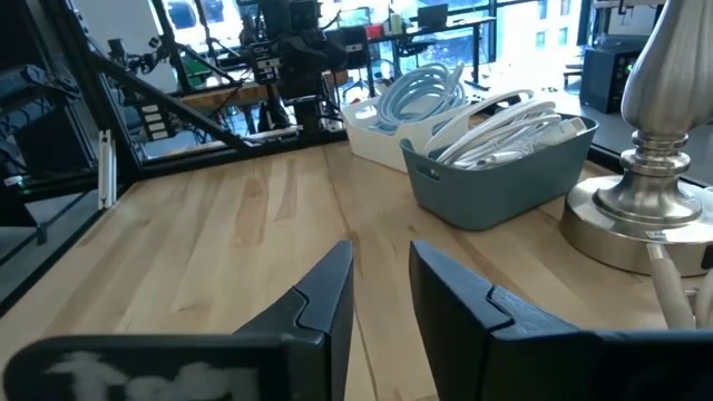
distance camera to pixel x=94, y=174 ... 70.9 cm
pixel x=549, y=43 camera range ... 403.2 cm
pixel x=549, y=43 → pixel x=545, y=110 length ... 449.9 cm
pixel x=379, y=104 depth ... 63.3 cm
pixel x=94, y=174 to pixel x=643, y=18 dist ... 420.4 cm
distance from camera to pixel x=643, y=18 ... 315.9 cm
pixel x=238, y=207 camera range ... 53.0 cm
direct distance pixel x=379, y=104–pixel x=470, y=177 ... 32.9 cm
